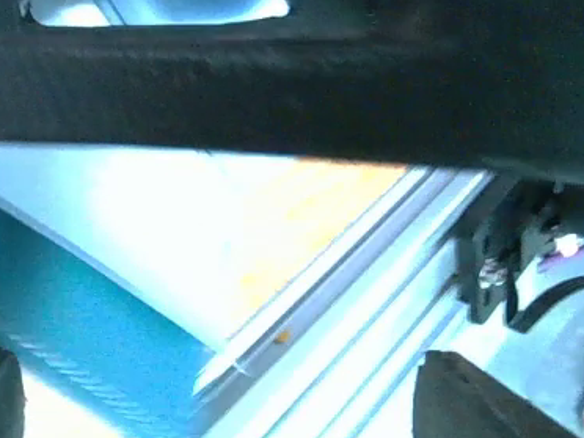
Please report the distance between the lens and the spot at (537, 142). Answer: 47 mm
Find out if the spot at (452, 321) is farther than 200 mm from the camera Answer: Yep
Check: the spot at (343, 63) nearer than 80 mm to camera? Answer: Yep
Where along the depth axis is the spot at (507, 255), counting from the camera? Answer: 328 mm
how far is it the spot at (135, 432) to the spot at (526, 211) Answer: 262 mm
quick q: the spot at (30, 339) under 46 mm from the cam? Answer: Nope
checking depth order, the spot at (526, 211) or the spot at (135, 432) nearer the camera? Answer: The spot at (135, 432)
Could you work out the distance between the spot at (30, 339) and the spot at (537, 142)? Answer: 88 mm
